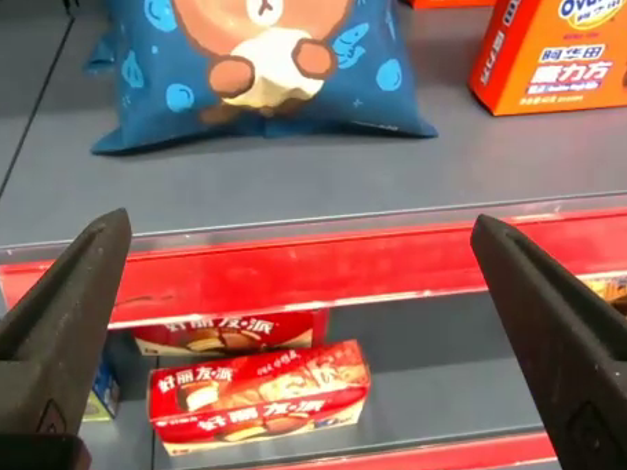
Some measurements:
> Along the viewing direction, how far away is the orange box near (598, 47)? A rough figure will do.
11 in.
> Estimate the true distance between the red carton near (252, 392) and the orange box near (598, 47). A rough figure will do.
16 in.
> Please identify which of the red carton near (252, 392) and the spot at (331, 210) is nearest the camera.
The spot at (331, 210).
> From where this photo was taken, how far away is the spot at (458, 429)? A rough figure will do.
22 in.
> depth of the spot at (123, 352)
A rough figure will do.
23 in.
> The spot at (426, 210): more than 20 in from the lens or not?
Nope.
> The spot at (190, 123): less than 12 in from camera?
Yep.
